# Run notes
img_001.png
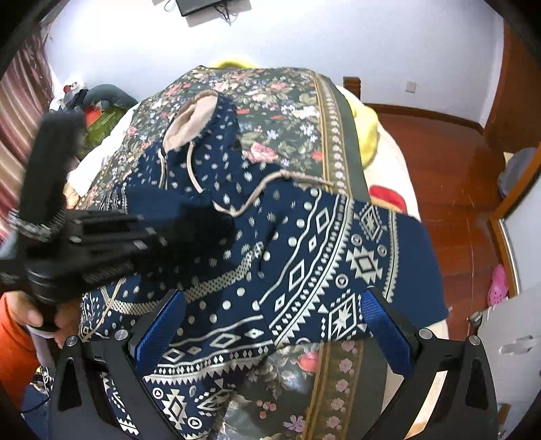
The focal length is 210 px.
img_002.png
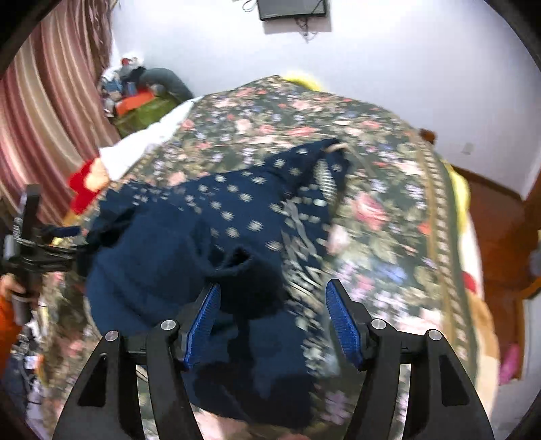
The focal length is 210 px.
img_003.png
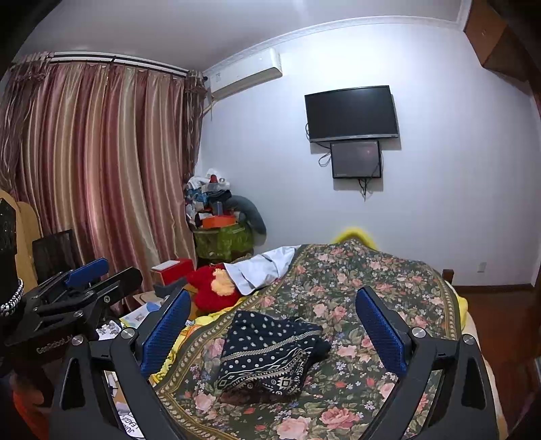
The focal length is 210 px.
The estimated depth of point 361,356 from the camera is 39.1 cm.
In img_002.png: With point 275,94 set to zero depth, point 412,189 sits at -28.2 cm.
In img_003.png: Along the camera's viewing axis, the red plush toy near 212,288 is 80.4 cm out.
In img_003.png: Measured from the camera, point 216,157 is 221.2 cm away.
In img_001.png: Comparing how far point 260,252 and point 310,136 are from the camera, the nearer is point 260,252.
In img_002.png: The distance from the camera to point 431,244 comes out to 21.0 cm.
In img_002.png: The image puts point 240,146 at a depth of 35.2 cm.
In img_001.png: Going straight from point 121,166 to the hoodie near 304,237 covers 55.3 cm.
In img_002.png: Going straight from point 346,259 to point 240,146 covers 27.1 cm.
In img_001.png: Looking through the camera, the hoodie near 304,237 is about 19.6 cm away.
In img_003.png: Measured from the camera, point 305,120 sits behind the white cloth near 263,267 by 66.1 cm.
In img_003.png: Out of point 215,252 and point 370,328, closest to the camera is point 370,328.
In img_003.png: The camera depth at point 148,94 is 151.7 cm.
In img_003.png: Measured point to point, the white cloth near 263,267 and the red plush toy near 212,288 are 27.2 cm apart.
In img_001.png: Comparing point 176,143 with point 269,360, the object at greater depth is point 176,143.
